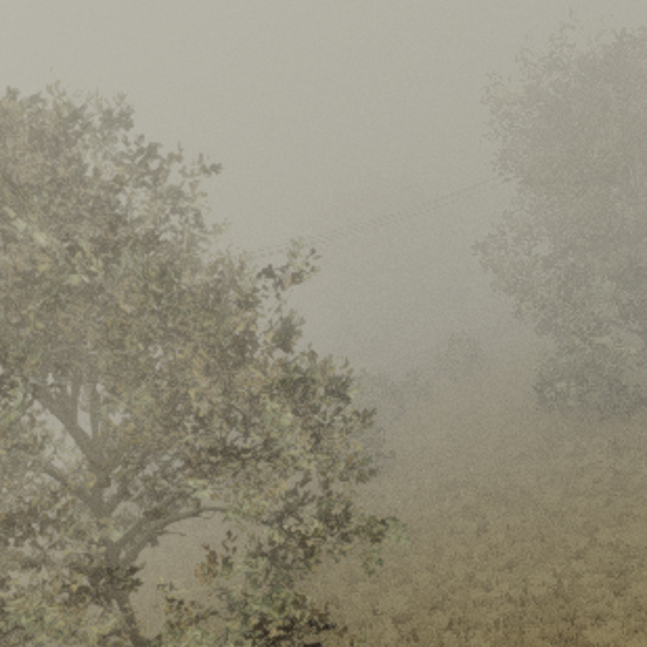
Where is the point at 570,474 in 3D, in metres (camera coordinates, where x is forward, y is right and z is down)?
(23.66, 8.71, 5.50)

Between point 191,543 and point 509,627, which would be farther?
point 191,543

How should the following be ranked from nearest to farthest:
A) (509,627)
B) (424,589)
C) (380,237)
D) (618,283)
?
(509,627) < (424,589) < (618,283) < (380,237)

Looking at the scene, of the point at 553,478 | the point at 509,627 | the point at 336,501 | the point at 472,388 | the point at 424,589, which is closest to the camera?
the point at 336,501

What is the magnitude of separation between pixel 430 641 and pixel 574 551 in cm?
528

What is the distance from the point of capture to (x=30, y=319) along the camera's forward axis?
9.24m

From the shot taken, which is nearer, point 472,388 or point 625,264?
point 625,264

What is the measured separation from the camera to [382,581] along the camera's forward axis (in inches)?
748

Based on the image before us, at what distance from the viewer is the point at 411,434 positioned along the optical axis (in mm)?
33053

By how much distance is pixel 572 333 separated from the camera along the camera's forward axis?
2659cm

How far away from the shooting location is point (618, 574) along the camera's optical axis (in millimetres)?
17044

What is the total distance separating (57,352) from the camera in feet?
42.1

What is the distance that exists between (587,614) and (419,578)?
4.91 meters

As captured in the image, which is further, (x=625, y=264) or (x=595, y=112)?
(x=595, y=112)

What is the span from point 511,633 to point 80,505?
11.0 m

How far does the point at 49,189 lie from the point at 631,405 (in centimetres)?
2442

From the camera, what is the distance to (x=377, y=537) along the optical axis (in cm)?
1361

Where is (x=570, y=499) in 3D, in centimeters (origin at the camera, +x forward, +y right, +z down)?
(2170, 805, 589)

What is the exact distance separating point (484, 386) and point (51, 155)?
33.2 meters

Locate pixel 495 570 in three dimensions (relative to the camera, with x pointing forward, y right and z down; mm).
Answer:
(18466, 4892, 7131)
